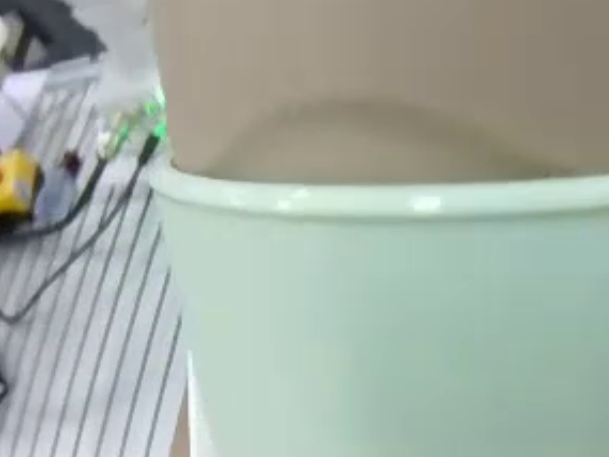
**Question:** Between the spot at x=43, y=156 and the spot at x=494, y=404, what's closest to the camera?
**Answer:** the spot at x=494, y=404

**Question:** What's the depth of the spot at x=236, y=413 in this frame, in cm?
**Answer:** ~7.6cm

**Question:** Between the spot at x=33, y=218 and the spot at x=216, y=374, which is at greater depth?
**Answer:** the spot at x=33, y=218

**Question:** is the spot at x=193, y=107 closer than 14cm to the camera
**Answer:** yep

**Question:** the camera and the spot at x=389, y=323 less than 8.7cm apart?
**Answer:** yep

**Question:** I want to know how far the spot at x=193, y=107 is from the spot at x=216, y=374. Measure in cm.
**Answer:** ~2.7cm

